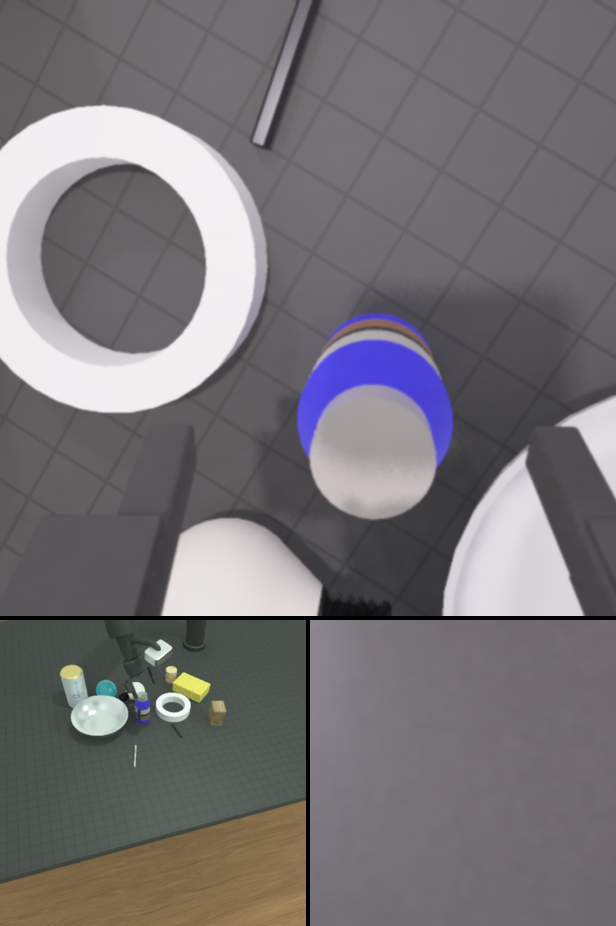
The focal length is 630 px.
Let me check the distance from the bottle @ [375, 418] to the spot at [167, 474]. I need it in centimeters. Somewhere around 5.5 centimetres.
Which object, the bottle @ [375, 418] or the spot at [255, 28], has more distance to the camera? Probably the spot at [255, 28].
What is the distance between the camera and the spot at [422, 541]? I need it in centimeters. About 25.4 centimetres.
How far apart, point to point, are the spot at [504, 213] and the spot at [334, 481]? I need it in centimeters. 13.0 centimetres or so.
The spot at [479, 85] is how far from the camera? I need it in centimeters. Estimated at 23.0 centimetres.
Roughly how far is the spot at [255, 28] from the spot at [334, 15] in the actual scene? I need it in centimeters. 2.9 centimetres or so.
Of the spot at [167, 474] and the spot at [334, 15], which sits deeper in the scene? It would be the spot at [334, 15].
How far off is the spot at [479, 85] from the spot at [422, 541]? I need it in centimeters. roughly 17.6 centimetres
